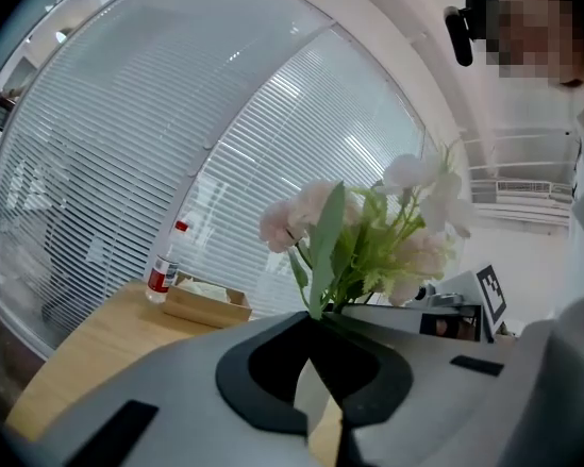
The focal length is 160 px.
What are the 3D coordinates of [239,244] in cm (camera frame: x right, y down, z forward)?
(-17.4, 3.5, 52.9)

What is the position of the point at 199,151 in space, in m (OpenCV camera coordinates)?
(-0.285, -0.248, 0.432)

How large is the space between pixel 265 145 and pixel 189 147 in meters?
0.246

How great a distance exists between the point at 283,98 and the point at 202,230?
569 mm

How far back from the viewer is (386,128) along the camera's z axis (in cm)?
74.7

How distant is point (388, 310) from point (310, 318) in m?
0.055

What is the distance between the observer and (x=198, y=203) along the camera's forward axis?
18.32 inches

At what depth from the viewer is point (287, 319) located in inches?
3.58

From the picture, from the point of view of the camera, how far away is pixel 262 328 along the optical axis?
0.262 feet

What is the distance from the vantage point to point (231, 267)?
0.524 m

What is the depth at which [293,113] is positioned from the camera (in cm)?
54.6

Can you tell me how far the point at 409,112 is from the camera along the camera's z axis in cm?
83.6

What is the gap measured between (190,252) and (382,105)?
1.211 metres

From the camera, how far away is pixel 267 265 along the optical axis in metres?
0.572

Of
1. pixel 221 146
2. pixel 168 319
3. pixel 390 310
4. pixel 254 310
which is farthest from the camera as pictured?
pixel 254 310

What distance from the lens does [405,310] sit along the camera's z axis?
0.290ft

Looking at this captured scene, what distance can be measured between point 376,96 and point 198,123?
0.952 meters

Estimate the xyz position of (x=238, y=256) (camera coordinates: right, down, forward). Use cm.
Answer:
(-18.0, 7.8, 53.1)

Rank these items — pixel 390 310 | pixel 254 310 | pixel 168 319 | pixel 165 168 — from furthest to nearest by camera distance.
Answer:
pixel 254 310
pixel 165 168
pixel 168 319
pixel 390 310

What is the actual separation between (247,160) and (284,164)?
5.21 inches

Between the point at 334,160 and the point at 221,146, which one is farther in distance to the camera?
the point at 334,160

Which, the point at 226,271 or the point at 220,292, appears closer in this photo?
the point at 220,292

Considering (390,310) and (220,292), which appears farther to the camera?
(220,292)
